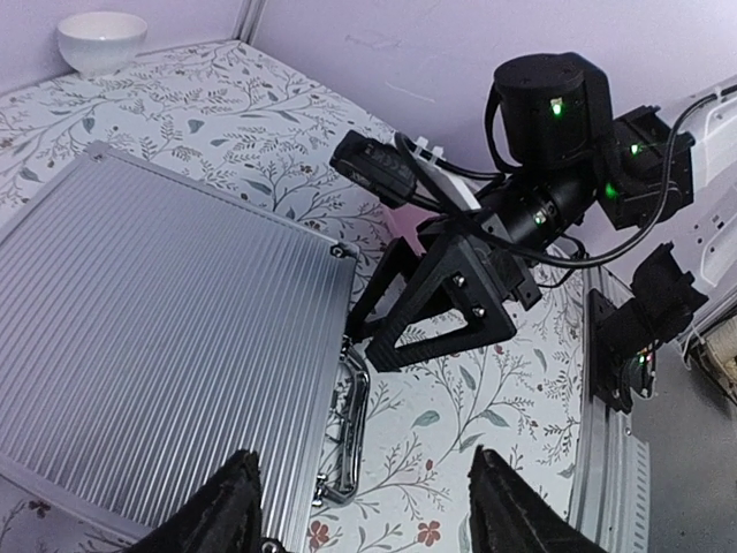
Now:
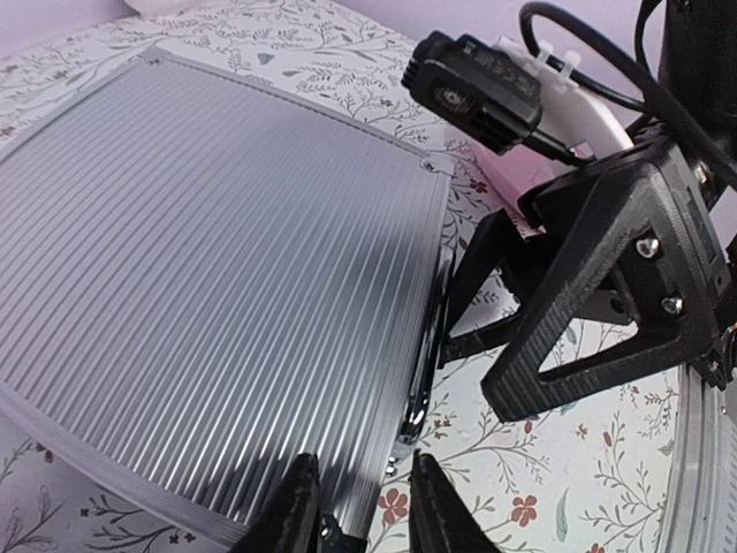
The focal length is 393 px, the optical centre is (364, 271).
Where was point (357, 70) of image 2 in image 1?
[280, 134]
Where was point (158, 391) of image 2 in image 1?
[134, 465]
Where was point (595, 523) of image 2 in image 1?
hidden
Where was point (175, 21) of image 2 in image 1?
[112, 81]
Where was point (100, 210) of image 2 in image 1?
[68, 319]
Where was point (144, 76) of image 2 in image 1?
[88, 176]
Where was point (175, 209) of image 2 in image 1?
[128, 317]
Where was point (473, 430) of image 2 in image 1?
[380, 470]
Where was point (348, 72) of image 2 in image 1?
[272, 136]
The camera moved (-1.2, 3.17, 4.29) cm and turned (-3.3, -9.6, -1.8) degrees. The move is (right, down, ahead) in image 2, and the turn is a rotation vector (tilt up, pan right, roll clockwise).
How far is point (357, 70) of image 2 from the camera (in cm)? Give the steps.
Match in image 1: (280, 134)
Lens distortion: too large to triangulate
Depth ≈ 39.2 cm
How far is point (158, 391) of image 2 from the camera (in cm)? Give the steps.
Match in image 1: (134, 465)
Lens distortion: too large to triangulate
Depth ≈ 9.6 cm
